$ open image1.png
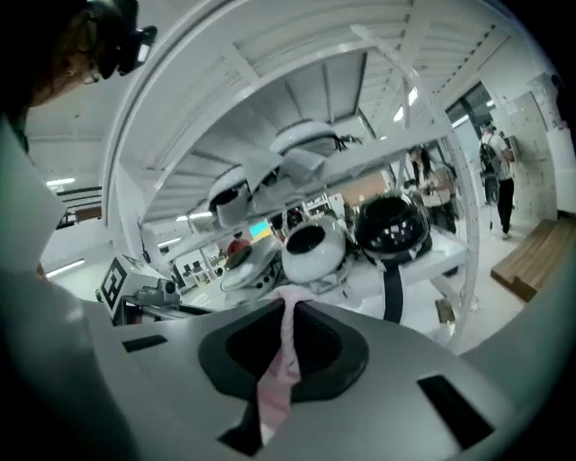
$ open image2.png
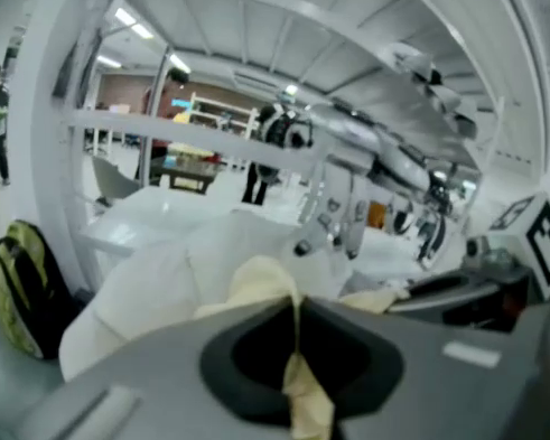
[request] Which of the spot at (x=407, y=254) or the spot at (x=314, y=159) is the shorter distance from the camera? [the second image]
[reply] spot at (x=314, y=159)
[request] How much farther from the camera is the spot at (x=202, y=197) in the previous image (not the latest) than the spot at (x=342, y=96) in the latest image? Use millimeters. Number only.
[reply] 385
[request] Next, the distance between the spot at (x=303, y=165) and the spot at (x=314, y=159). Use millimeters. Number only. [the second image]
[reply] 39
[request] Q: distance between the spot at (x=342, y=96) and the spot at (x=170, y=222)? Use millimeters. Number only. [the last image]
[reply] 1113
